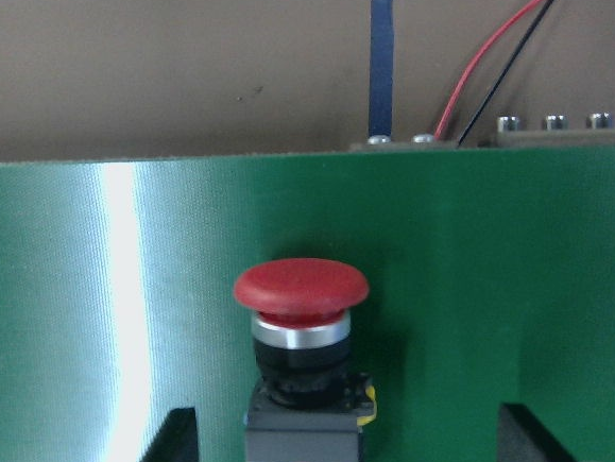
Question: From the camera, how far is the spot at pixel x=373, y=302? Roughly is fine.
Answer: Somewhere near 165 mm.

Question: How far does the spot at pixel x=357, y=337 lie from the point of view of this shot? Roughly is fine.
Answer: Looks like 167 mm.

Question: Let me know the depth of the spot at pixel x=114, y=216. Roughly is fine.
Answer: 167 mm from the camera.

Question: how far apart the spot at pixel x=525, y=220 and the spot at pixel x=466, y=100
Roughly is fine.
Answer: Somewhere around 82 mm.

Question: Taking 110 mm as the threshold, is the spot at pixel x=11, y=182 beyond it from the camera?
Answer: yes

